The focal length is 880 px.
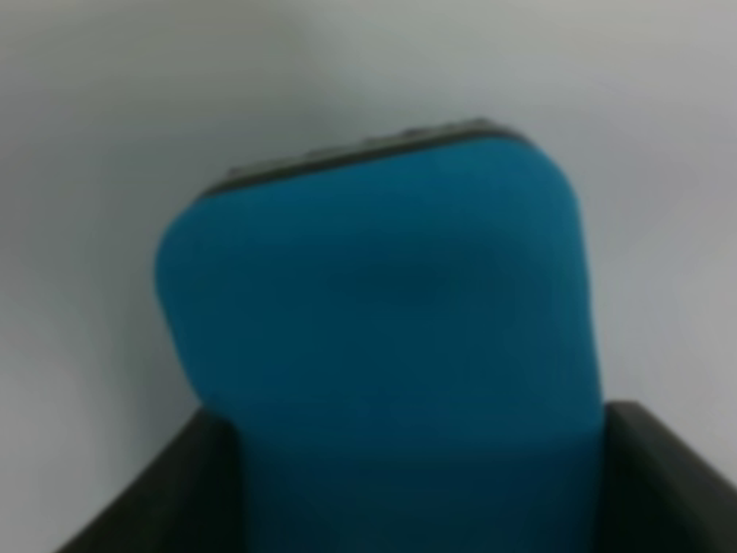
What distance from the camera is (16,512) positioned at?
0.16 m

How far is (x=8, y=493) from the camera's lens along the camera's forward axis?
0.16m

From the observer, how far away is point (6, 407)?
0.508ft

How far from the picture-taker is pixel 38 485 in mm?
157

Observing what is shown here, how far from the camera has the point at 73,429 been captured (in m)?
0.16

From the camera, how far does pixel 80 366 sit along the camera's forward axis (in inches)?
6.08

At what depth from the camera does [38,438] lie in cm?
15.6
